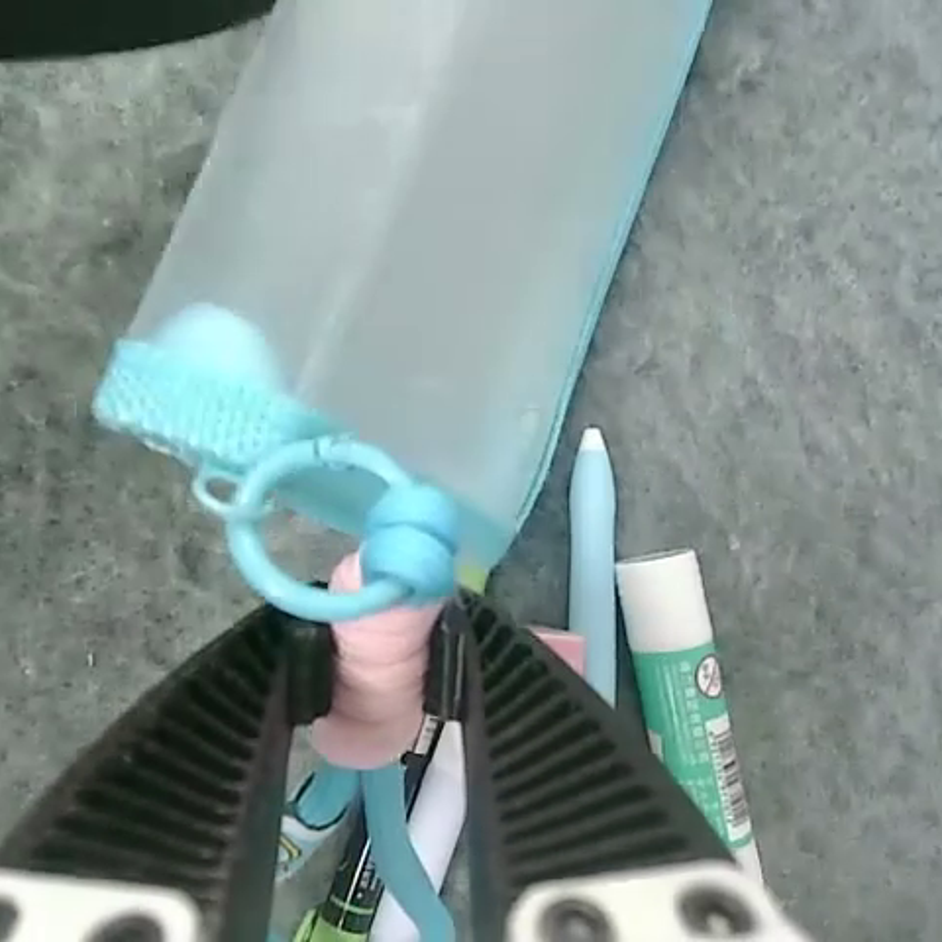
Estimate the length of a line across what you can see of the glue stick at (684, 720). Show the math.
Physical span ~ 1.9 cm
Edge pixels: (649, 728), (729, 712)
Span in the image = sqrt((729 - 649)**2 + (728 - 712)**2) = 82 px
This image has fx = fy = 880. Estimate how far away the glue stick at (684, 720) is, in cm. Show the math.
Depth = focal length * physical span / span in the image = 880 * 1.9 / 82 = 20.4 cm
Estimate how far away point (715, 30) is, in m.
0.247
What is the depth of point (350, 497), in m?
0.138
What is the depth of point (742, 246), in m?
0.239
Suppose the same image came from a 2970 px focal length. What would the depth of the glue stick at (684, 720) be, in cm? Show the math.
Depth = focal length * physical span / span in the image = 2970 * 1.9 / 82 = 68.8 cm
